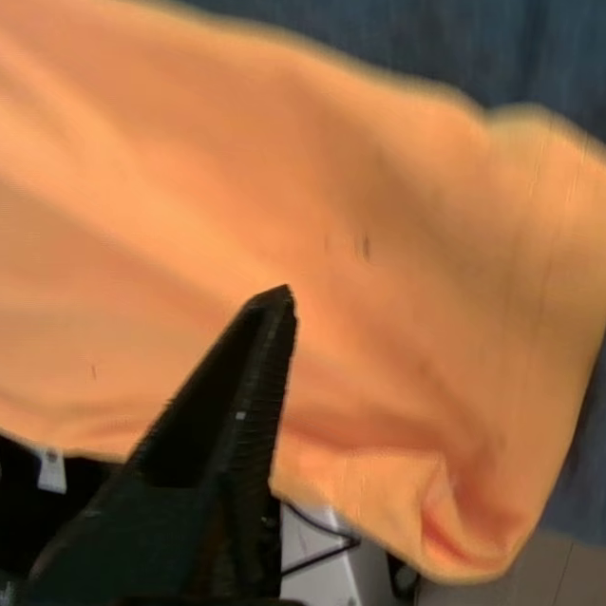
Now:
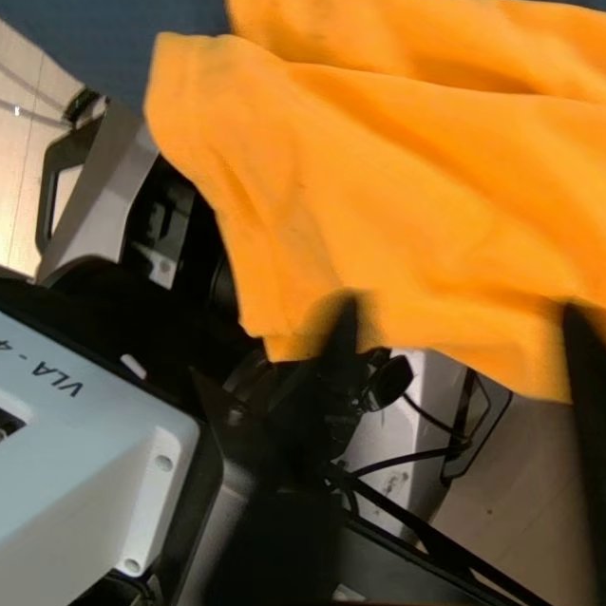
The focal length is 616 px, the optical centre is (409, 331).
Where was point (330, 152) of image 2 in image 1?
out of view
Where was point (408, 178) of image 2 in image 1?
out of view
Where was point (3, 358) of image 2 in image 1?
out of view
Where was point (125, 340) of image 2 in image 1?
out of view
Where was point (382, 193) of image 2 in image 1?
out of view
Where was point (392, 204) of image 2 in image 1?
out of view
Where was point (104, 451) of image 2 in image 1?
out of view
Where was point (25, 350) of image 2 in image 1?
out of view
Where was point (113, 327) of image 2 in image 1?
out of view
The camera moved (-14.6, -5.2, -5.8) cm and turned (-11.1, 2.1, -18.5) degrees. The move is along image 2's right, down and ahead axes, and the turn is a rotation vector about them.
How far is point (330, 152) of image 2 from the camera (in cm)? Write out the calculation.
Same point in image 1: out of view, so can't triangulate
Depth by eye ≈ 18.4 cm
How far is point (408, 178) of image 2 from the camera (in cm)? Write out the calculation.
Same point in image 1: out of view, so can't triangulate
Depth by eye ≈ 17.9 cm
